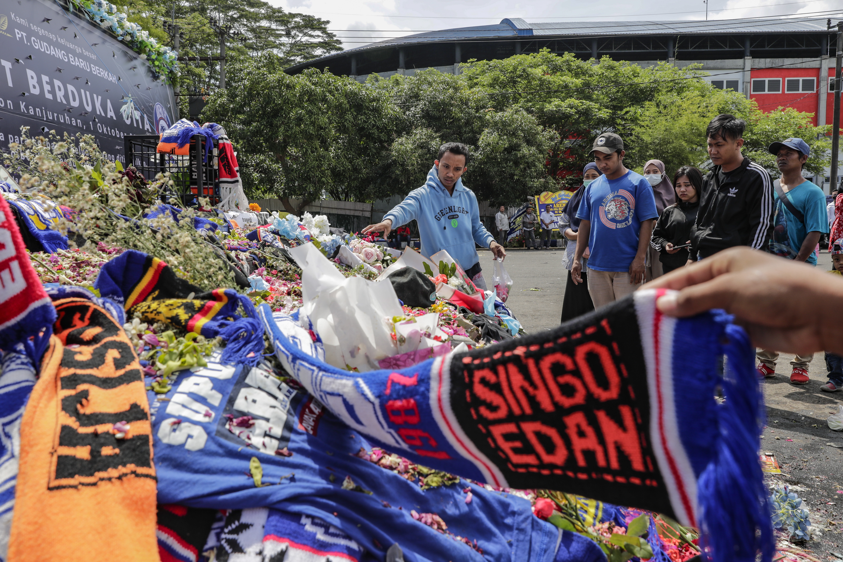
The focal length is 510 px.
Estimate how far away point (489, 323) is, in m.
2.301
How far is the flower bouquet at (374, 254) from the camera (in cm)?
337.5
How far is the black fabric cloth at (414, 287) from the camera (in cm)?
238.1
